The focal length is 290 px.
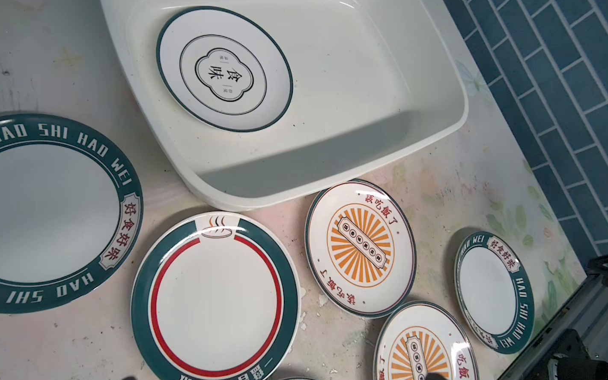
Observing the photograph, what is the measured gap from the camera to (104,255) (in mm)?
267

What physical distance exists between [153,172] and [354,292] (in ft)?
0.95

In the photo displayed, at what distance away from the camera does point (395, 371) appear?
1.221 ft

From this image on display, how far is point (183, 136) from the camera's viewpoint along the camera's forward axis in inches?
13.74

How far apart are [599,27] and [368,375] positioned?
73.1 cm

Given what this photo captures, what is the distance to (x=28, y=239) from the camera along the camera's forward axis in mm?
251

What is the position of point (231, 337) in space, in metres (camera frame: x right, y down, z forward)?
(-0.081, 0.153, 0.299)

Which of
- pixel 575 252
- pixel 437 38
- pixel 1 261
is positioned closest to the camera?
pixel 1 261

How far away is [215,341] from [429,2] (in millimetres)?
781

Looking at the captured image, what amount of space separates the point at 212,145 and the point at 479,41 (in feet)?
2.41

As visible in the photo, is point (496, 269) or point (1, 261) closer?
point (1, 261)

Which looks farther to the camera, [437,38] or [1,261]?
[437,38]

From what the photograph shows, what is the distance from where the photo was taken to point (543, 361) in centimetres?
49.3

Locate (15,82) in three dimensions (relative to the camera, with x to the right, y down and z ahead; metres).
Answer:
(-0.308, -0.107, 0.294)

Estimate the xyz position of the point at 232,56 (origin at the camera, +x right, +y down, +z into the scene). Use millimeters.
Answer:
(-103, -170, 414)

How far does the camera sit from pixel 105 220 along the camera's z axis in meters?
0.28

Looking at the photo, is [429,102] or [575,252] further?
[575,252]

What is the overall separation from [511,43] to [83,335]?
936 mm

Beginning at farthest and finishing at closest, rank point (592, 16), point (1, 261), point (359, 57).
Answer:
point (592, 16), point (359, 57), point (1, 261)

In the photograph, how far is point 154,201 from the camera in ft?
1.03

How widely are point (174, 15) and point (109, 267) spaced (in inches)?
11.86

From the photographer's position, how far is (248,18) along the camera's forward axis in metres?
0.44

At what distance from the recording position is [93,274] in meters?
0.26
